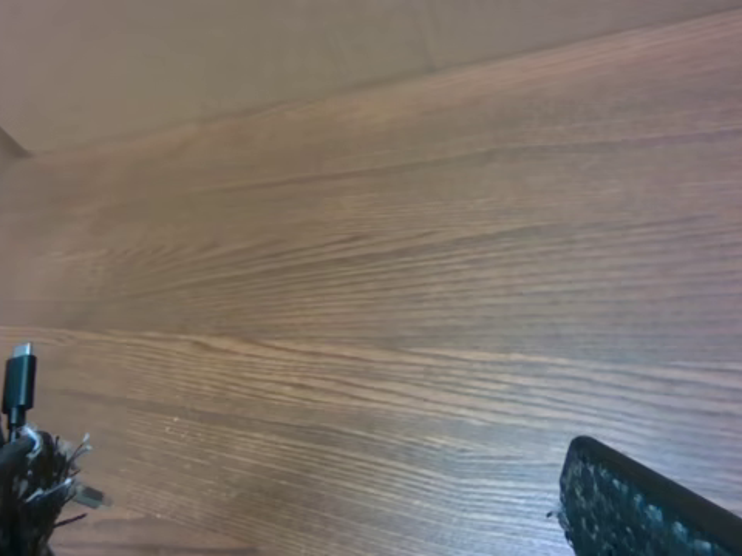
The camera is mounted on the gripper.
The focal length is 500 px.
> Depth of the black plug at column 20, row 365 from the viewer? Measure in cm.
about 20 cm
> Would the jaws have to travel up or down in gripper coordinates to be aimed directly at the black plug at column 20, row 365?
down
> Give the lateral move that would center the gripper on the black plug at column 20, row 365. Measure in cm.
left by 12 cm
